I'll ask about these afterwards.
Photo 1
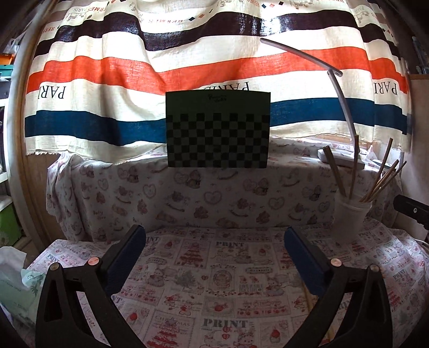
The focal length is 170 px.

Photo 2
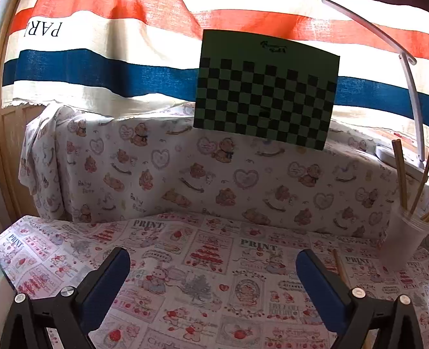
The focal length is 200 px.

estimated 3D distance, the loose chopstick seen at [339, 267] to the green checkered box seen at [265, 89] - 264 millimetres.
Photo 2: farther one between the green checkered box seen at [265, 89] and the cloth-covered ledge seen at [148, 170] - The cloth-covered ledge.
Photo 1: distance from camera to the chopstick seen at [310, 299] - 157 millimetres.
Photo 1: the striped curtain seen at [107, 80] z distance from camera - 247 millimetres.
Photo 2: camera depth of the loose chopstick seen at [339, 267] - 224 millimetres.
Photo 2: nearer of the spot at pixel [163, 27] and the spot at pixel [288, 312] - The spot at pixel [288, 312].
